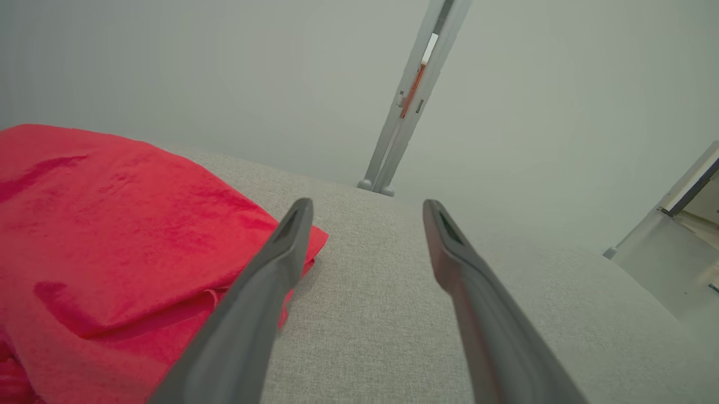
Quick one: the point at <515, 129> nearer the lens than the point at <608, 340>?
no

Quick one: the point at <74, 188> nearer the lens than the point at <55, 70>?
yes

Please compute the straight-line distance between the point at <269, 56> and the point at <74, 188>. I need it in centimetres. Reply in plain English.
Straight-line distance, the point at <269, 56> to the point at <74, 188>: 52.8 cm.

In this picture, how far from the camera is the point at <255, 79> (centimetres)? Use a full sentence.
Along the camera's viewing axis, the point at <255, 79> is 65.0 cm out.

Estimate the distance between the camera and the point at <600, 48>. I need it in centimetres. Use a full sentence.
The point at <600, 48> lies at roughly 64.4 cm from the camera.

